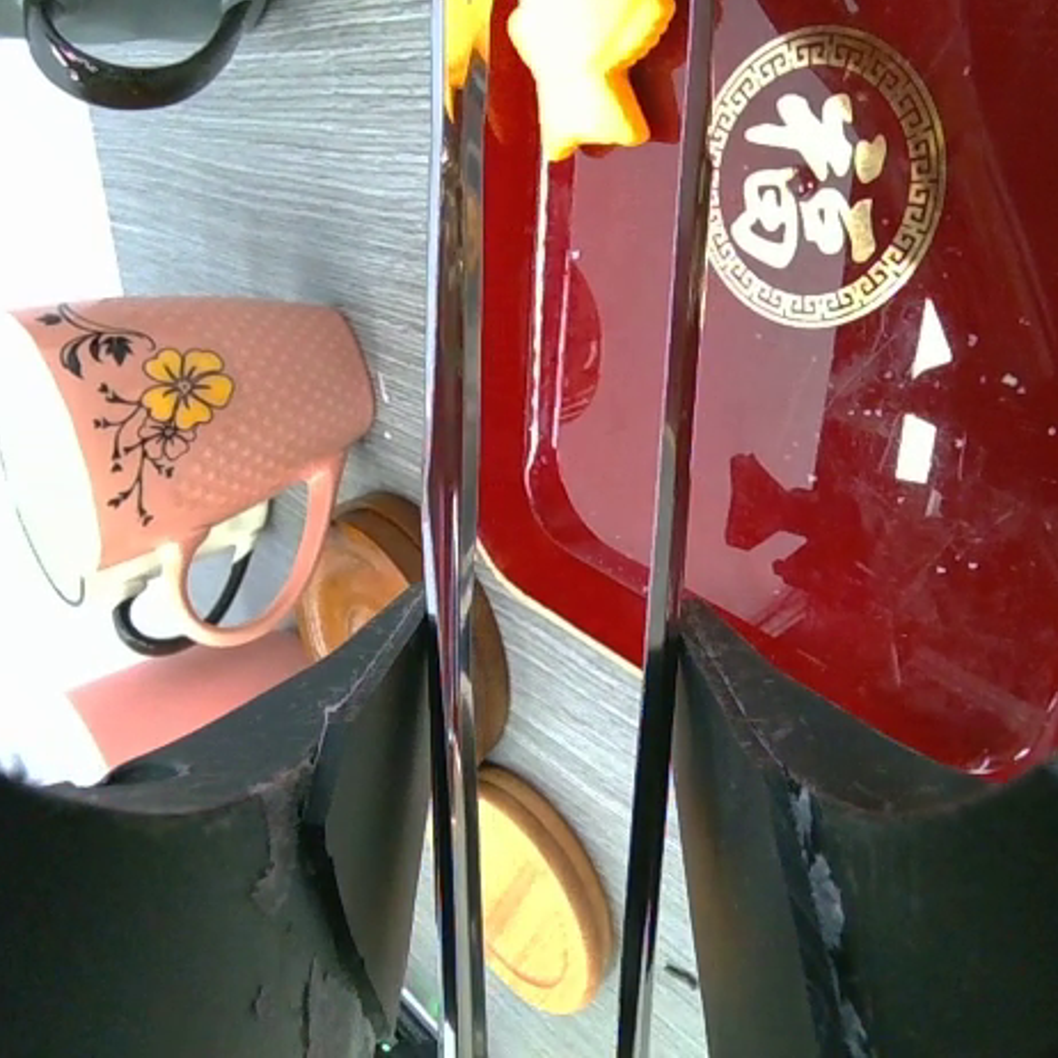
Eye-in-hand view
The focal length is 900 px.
Considering only the image's vertical axis, the way the dark mug at [67, 5] lies from the pink mug at [159, 417] is up.
To bring the dark red tray at [962, 422] to the horizontal middle of the image, push it to the left.
With the dark red tray at [962, 422] as the reference, the dark mug at [67, 5] lies to the left in the picture.
In this shot, the vertical image direction of the dark red tray at [962, 422] with respect to the dark mug at [67, 5] is down.
For the pink mug at [159, 417] to get to the dark red tray at [962, 422], it must be dragged across the image to the right.
Judged by distance to the camera, the dark red tray at [962, 422] versus the pink mug at [159, 417] is closer.
